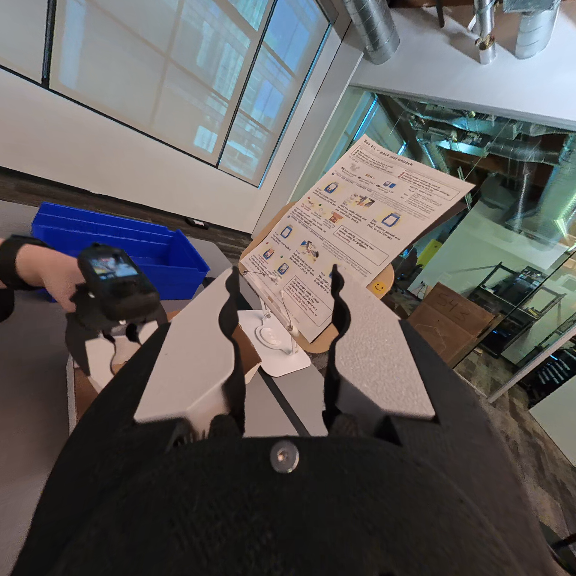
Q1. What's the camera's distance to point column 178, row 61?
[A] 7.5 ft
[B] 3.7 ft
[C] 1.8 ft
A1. A

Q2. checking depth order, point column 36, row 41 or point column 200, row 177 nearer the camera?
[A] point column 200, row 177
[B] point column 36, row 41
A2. B

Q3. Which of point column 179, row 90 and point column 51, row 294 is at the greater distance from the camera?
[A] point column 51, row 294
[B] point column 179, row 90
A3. B

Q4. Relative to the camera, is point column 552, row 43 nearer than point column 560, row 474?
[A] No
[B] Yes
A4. B

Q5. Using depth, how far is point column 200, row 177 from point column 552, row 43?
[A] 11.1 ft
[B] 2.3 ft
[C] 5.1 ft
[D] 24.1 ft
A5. A

